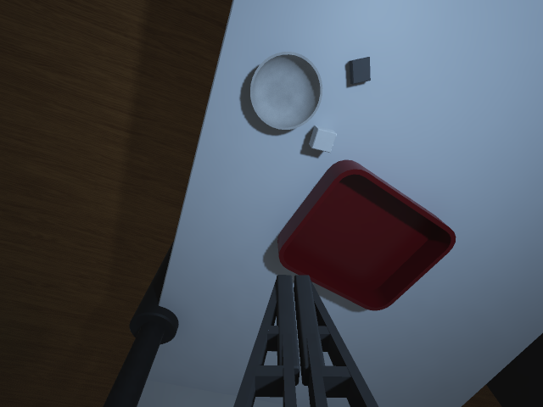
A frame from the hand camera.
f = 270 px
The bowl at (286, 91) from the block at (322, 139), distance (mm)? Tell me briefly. Looks like 81 mm.
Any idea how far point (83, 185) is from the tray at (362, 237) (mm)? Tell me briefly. 1269 mm or so.
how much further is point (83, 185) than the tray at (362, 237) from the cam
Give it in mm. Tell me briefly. 761 mm more distance.
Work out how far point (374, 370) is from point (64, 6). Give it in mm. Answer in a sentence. My estimate is 1471 mm.
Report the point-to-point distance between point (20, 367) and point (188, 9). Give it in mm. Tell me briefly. About 2322 mm apart.
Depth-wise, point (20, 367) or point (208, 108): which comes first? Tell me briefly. Point (208, 108), it seems.
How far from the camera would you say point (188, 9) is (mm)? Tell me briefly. Approximately 964 mm.
